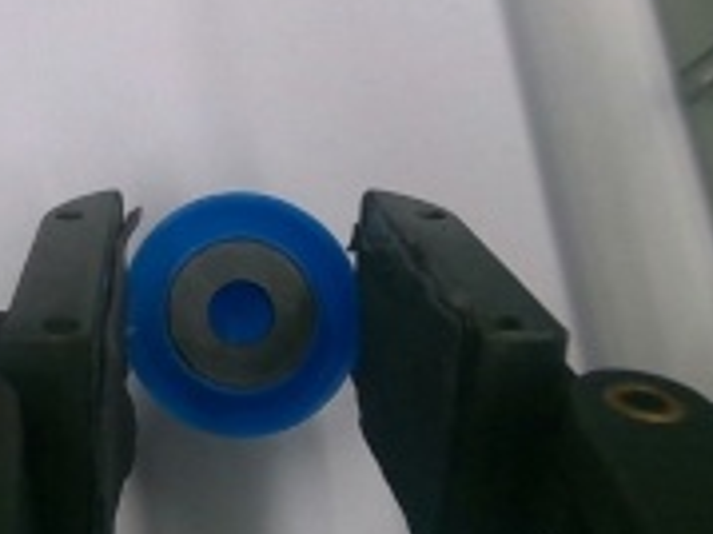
Give me the range from the camera to the blue wheel at column 240, row 316. I need it in millimetres. A rough figure will do.
=> 90
What's the distance from my viewpoint to the spot at pixel column 523, row 121 (millimetres)? A rough figure will do.
=> 137
Find the distance between the spot at pixel column 113, row 65 and the camera. I need it in millimetres. A rough figure will do.
=> 125
